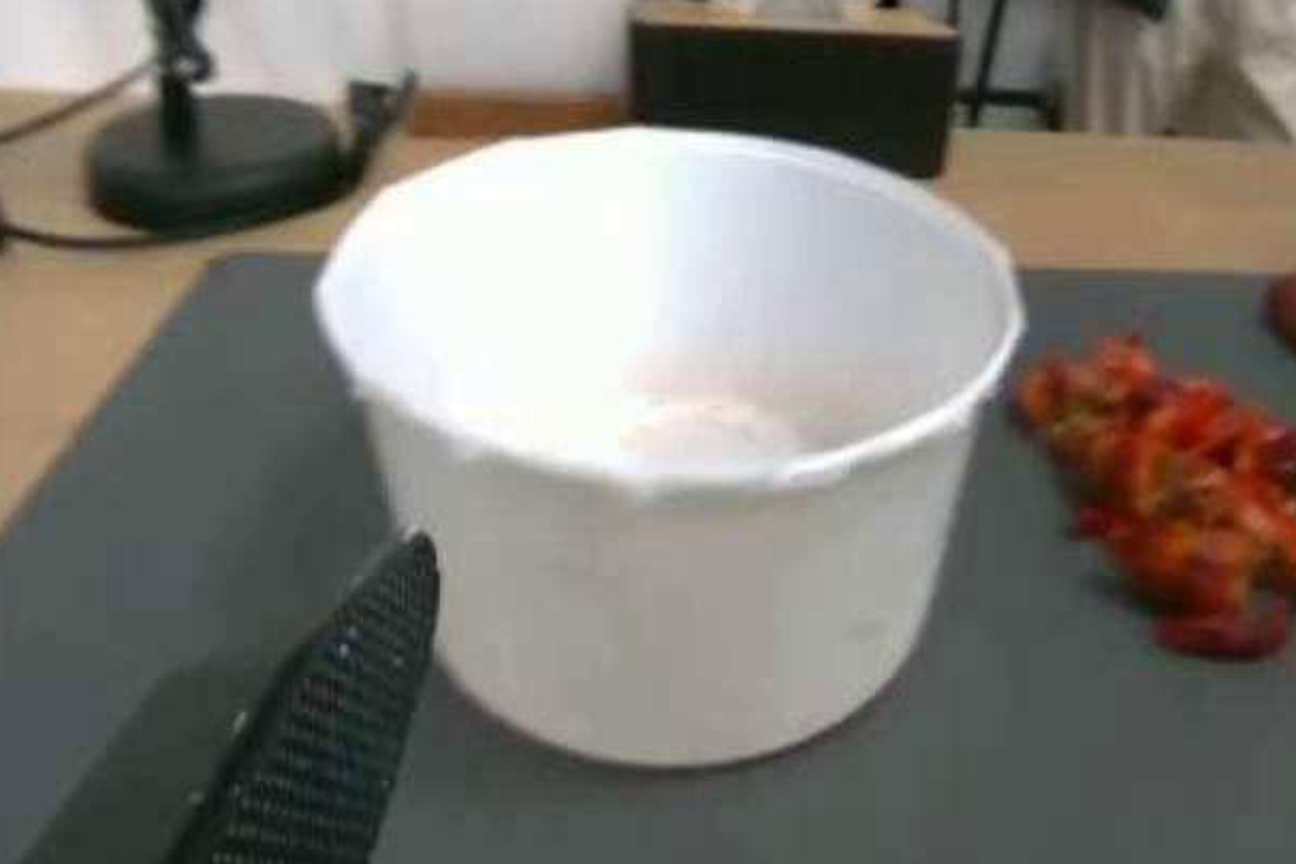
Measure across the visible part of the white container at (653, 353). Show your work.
True size ≈ 22.2 cm
Edges: (526, 730), (727, 136)
Size in the image = sqrt((727 - 526)^2 + (730 - 136)^2) = 627 px
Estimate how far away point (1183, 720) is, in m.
0.356
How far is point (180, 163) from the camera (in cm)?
57.3
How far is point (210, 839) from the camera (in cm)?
7.3
